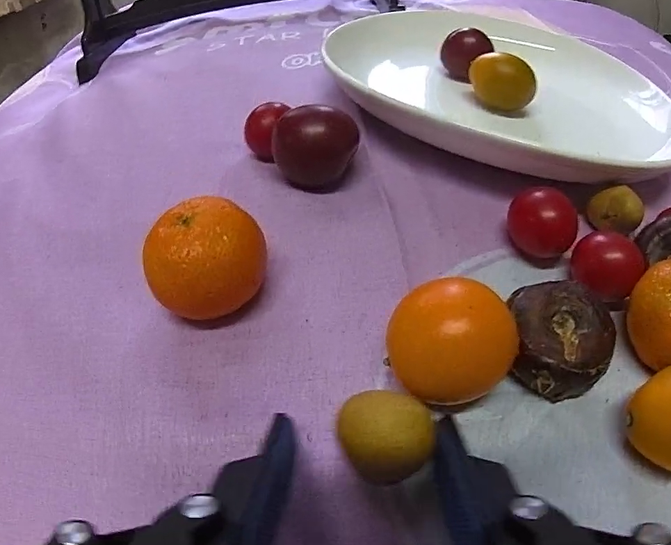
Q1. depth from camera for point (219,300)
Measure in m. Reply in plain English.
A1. 0.142 metres.

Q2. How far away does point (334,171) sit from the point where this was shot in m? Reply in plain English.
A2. The camera is 0.192 metres from point (334,171).

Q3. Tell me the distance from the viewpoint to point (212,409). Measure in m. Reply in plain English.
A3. About 0.132 metres from the camera.

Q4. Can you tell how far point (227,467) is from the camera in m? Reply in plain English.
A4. I'd estimate 0.094 metres.

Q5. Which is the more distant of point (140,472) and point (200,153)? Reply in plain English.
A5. My answer is point (200,153).

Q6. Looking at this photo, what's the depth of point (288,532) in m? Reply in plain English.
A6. It's 0.104 metres away.

